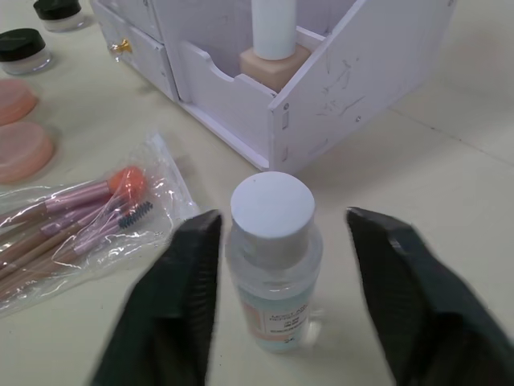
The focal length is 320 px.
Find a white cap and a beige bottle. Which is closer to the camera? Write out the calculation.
White cap: at (271, 203), depth ≈ 8.5 cm
Beige bottle: at (275, 56), depth ≈ 17.9 cm
Depths: 8.5 < 17.9
Closer: white cap
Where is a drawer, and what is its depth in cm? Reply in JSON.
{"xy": [147, 58], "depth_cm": 26.6}
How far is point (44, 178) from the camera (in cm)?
24.1
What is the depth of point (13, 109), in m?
0.29
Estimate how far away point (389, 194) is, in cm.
21.6
